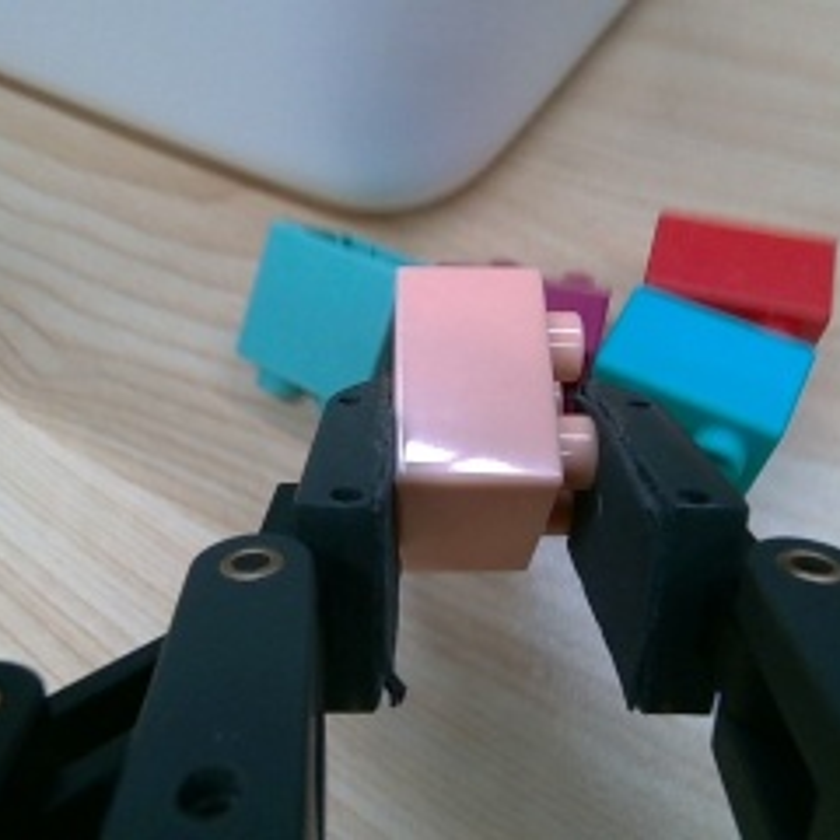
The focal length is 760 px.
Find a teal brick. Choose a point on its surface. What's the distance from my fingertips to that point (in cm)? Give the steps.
Where the fingertips would meet: pixel (484, 478), depth ≈ 11.2 cm
Teal brick: pixel (316, 313), depth ≈ 14.7 cm
Forward = object depth - fingertip depth = 14.7 - 11.2 = 3.5 cm
Right of the fingertips ≈ -3.0 cm
Down from the fingertips ≈ -2.9 cm
Total distance = sqrt(forward^2 + right^2 + down^2) = sqrt(3.5^2 + (-3.0)^2 + (-2.9)^2) = 5.4 cm
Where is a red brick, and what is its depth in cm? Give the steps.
Location: (743, 267)
Edges: (648, 260), (831, 291)
Span in the image = sqrt((831 - 648)^2 + (291 - 260)^2) = 186 px
Real span ≈ 3.1 cm
Distance = focal length * real span / span in the image = 760 * 3.1 / 186 = 12.7 cm
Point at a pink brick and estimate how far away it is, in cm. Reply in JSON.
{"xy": [477, 411], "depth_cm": 9.0}
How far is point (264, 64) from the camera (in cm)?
15.2
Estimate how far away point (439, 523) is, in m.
0.092
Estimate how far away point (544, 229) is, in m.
0.186
